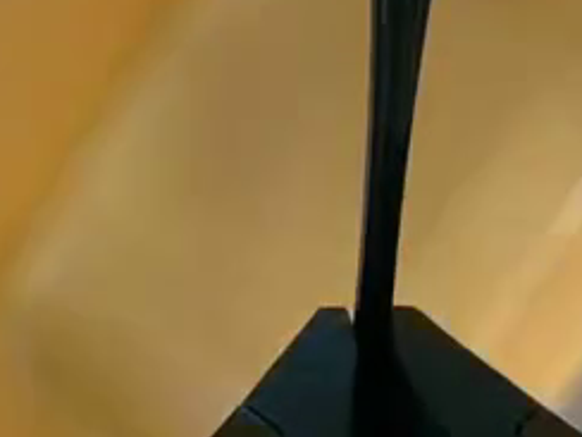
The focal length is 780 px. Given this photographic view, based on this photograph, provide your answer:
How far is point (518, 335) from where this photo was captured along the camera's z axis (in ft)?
0.62

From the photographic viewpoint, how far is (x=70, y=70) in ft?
0.58

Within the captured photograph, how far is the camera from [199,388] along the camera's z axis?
0.20 metres

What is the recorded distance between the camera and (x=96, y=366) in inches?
8.10

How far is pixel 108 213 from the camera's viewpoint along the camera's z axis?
0.683 feet

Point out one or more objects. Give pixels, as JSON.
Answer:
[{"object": "black-handled utensil", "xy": [394, 63]}]

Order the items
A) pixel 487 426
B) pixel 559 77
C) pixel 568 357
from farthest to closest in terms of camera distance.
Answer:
pixel 559 77 → pixel 568 357 → pixel 487 426

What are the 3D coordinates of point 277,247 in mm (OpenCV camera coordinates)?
(-3, 7, 201)

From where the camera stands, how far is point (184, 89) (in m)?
0.21

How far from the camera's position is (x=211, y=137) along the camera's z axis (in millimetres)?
206

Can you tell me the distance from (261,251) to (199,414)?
0.04 metres

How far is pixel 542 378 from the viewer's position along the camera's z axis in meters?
0.17

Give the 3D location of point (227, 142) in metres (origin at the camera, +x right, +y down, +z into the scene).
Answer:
(-0.017, -0.020, 0.205)

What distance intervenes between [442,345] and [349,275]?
10.5 centimetres

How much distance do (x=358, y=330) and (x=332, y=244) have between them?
102mm

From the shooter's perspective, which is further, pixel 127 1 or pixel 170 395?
pixel 170 395

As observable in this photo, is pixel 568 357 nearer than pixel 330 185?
Yes

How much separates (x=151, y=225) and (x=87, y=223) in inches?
0.69
